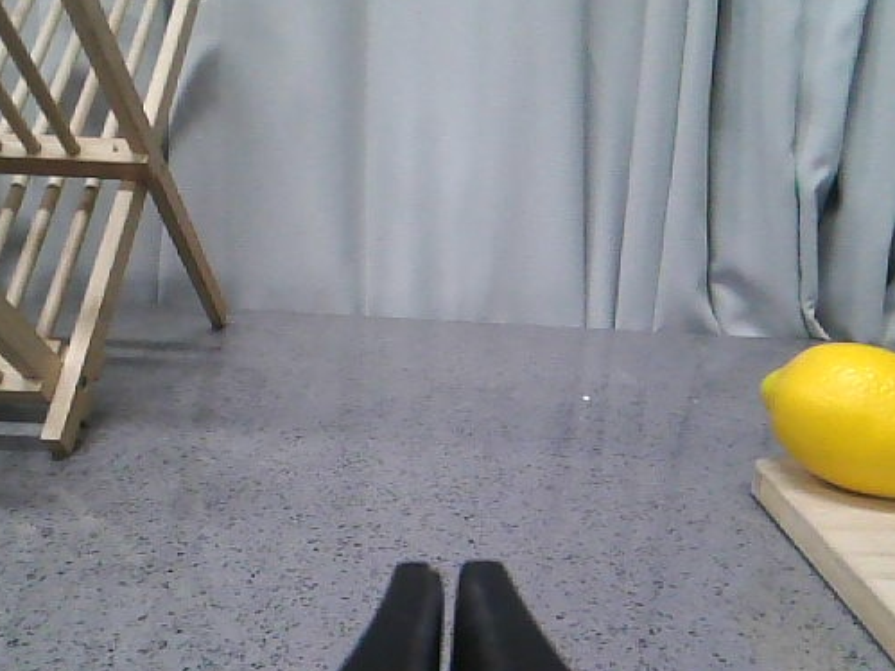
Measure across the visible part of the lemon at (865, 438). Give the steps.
Actual size ≈ 6.3 cm
Opposite edges: (848, 489), (894, 353)
Apparent size = √((894 − 848)² + (489 − 353)²) = 144 px
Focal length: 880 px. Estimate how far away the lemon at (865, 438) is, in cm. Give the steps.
Distance = focal length × actual size / apparent size = 880 × 6.3 / 144 = 38.5 cm
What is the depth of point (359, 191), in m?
0.766
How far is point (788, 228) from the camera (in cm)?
73.0
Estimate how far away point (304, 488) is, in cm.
42.6
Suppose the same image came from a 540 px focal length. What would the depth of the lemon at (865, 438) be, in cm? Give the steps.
Distance = focal length × actual size / apparent size = 540 × 6.3 / 144 = 23.6 cm
